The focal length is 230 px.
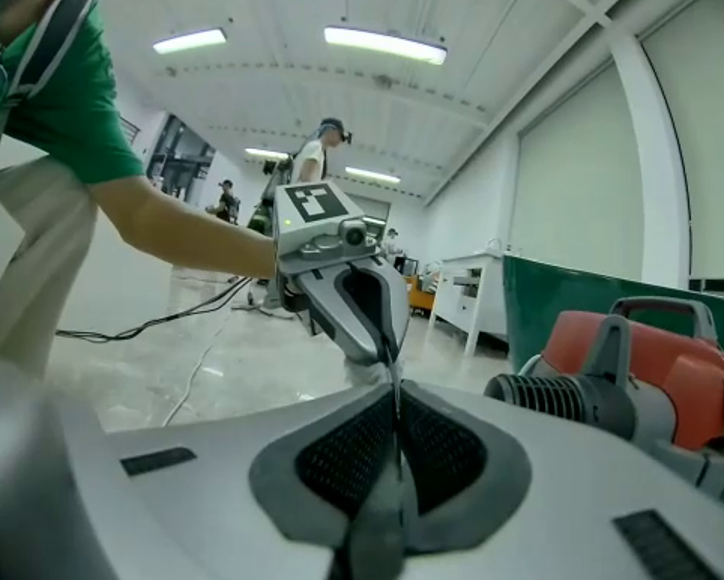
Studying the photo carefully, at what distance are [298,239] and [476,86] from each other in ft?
10.220

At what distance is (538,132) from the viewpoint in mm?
1665

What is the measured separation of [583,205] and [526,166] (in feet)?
3.510

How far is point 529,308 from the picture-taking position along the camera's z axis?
2.150ft

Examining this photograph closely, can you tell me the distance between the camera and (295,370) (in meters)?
0.872

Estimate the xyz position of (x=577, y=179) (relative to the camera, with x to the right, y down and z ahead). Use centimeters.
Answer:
(167.5, -86.8, 118.6)

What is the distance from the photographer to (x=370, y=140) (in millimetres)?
3754

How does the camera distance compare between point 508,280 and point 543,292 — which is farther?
point 508,280

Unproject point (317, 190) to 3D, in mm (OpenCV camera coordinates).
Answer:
(-50, -107, 234)

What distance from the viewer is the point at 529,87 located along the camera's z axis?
55.06 inches

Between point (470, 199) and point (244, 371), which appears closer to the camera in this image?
point (244, 371)

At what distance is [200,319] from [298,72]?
10.343 ft

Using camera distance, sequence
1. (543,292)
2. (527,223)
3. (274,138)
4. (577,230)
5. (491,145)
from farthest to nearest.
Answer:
(274,138), (491,145), (527,223), (577,230), (543,292)

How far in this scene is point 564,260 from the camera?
1.318 m

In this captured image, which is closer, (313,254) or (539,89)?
(313,254)

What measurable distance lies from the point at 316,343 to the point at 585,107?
2777 mm

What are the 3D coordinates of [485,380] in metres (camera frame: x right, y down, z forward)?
(0.633, 0.492, 1.047)

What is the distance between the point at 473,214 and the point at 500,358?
2.107 meters

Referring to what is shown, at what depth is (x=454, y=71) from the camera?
1740mm

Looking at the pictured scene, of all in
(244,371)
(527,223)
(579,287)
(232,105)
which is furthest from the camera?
(232,105)

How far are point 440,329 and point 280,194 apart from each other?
2311 millimetres

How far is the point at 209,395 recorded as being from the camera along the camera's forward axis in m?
0.572

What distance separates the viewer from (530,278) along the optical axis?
0.645 meters
